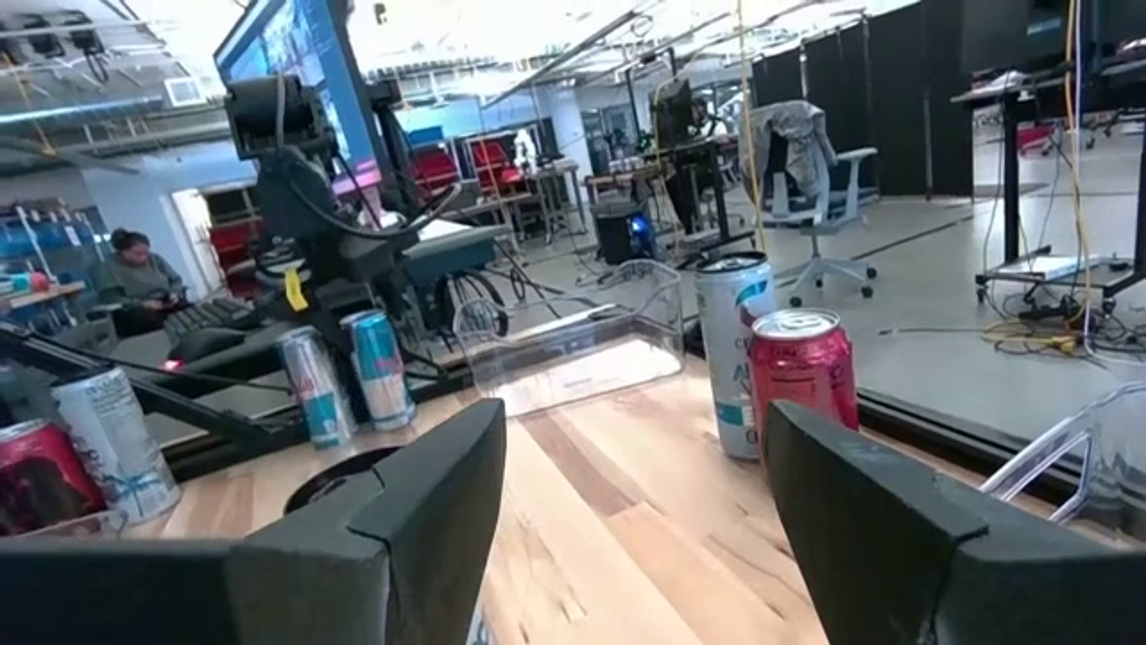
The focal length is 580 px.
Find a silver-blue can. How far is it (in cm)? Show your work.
Pixel: (380, 368)
Endpoints: (359, 376), (401, 363)
Size in pixels = √((401 − 359)² + (376 − 363)²) = 44 px
Actual size ≈ 4.9 cm
Distance = focal length × actual size / size in pixels = 580 × 4.9 / 44 = 64.6 cm
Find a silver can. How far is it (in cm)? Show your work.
Pixel: (101, 412)
Endpoints: (83, 374), (150, 519)
Size in pixels = √((150 − 83)² + (519 − 374)²) = 160 px
Actual size ≈ 15.6 cm
Distance = focal length × actual size / size in pixels = 580 × 15.6 / 160 = 56.5 cm
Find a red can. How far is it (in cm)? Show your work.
Pixel: (49, 493)
Endpoints: (25, 423), (53, 523)
Size in pixels = √((53 − 25)² + (523 − 423)²) = 104 px
Actual size ≈ 9.6 cm
Distance = focal length × actual size / size in pixels = 580 × 9.6 / 104 = 53.5 cm
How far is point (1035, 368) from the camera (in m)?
2.13
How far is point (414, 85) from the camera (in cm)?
505.5
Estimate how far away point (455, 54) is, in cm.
505.0
